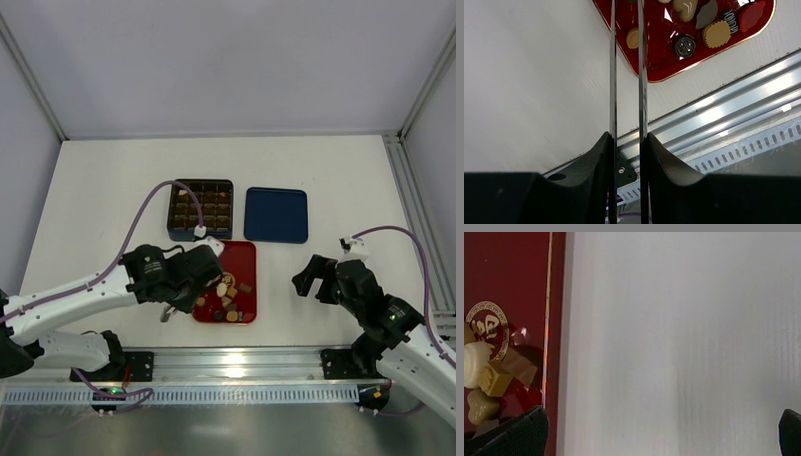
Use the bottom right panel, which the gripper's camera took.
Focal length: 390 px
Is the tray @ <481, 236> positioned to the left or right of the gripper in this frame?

left

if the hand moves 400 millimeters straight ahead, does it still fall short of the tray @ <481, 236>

No.

